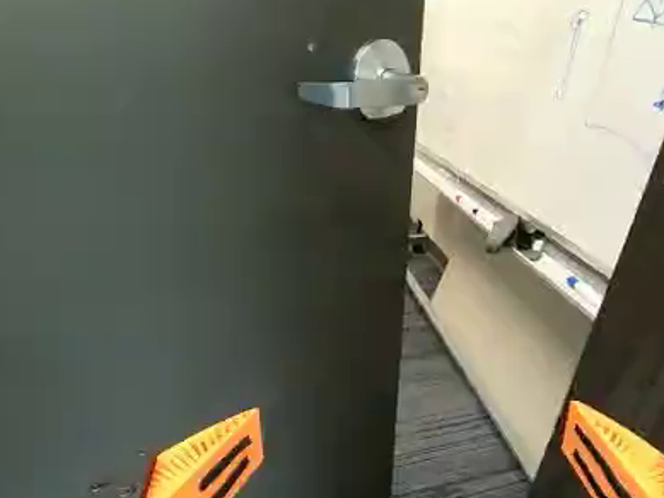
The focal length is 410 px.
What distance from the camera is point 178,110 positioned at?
0.404m

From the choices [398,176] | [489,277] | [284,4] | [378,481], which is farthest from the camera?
[489,277]

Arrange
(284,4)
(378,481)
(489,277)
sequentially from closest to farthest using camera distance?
(284,4), (378,481), (489,277)

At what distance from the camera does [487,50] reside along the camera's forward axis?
1.100m

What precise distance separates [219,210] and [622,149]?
646mm

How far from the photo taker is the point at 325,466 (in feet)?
2.365

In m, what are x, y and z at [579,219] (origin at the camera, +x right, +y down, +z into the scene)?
(0.489, -0.064, 0.760)

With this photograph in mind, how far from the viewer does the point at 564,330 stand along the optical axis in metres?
0.933

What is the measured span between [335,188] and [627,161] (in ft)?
1.659

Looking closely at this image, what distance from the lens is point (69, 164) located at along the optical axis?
0.377m

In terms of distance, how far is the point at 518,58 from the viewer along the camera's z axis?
3.162ft

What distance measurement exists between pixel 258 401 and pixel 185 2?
447 millimetres

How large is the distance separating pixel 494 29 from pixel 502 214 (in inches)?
17.56

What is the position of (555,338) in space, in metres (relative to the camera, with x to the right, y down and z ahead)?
(0.583, 0.227, 0.966)

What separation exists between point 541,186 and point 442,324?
2.904 feet

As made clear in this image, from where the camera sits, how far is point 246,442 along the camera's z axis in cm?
17.5

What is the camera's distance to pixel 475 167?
1.202 metres

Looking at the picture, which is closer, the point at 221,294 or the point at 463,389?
the point at 221,294

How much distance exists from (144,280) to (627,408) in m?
0.458

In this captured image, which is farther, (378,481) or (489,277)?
(489,277)

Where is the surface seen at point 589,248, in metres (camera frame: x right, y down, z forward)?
(0.500, -0.007, 0.735)

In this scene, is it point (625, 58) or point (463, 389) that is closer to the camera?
point (625, 58)

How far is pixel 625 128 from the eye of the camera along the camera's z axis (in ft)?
2.118
